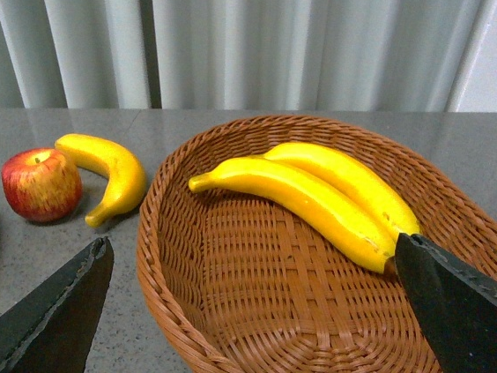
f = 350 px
### Of two statements, 'the yellow banana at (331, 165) is left of the centre' and 'the yellow banana is right of the centre', which is false, the first or the second?
The first

### With x increasing rightward, is the step dx from the image centre to the yellow banana positive?
Yes

